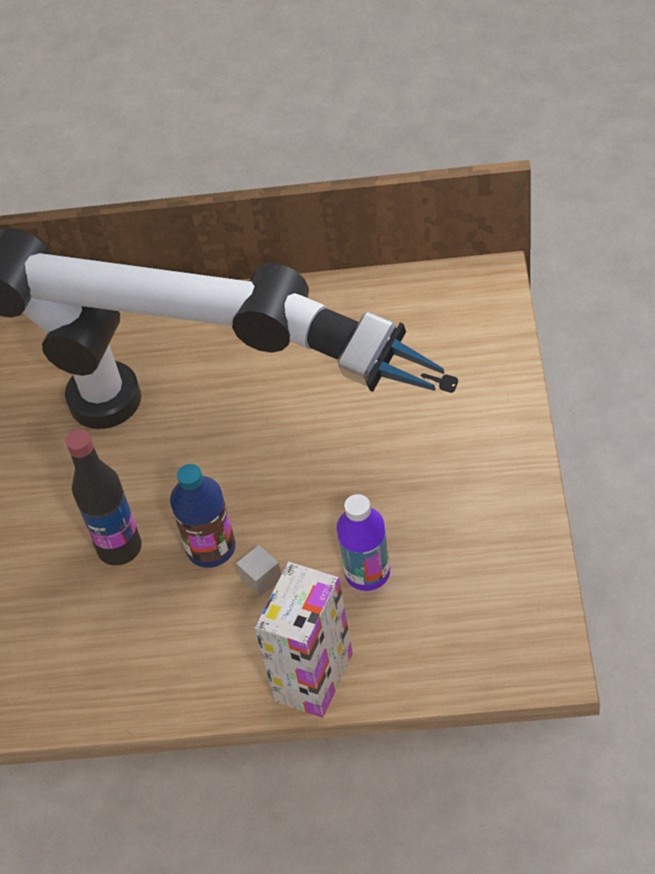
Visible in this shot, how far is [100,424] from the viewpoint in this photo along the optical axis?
2.078 metres

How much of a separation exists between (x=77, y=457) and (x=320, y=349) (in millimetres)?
339

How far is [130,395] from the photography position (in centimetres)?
207.8

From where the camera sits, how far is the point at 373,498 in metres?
1.971

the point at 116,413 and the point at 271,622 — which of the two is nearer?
the point at 271,622

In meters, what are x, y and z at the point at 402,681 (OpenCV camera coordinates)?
(0.090, 0.293, 1.802)

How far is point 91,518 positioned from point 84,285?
0.299 m

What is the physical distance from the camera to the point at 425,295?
2180 millimetres

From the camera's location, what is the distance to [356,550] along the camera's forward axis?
181.2 centimetres

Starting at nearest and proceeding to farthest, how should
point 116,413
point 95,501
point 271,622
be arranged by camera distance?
1. point 271,622
2. point 95,501
3. point 116,413

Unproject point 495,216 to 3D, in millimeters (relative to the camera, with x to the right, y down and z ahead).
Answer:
(241, -317, 2157)

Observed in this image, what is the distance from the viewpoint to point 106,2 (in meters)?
3.793

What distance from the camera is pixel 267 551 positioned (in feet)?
6.353

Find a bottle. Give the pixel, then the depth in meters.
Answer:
(102, 503), 1.840 meters

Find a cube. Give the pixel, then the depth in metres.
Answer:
(259, 570), 1.874 metres

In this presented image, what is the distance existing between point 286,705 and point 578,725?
2.669 feet

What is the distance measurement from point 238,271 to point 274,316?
13.89 inches

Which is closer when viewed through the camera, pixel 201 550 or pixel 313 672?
pixel 313 672

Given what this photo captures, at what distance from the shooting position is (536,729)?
2.455m
